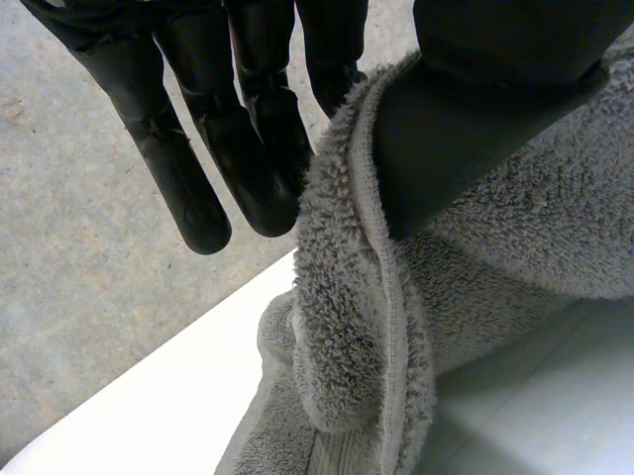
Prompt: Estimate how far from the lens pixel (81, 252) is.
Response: Looks like 0.593 meters.

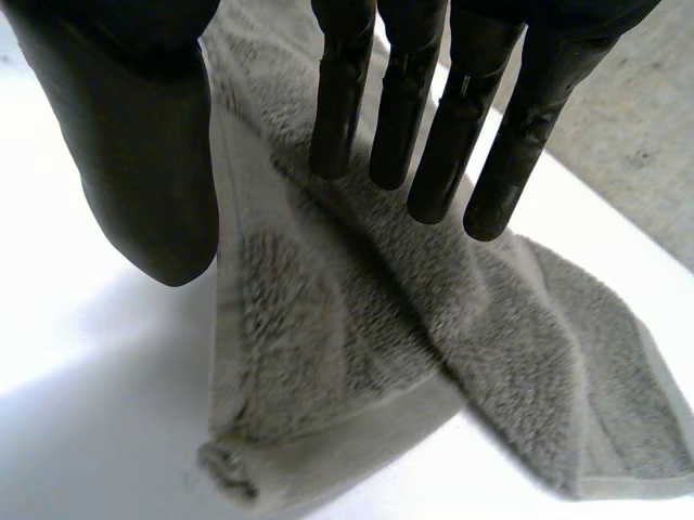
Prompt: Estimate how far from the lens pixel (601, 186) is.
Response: Looks like 0.641 meters.

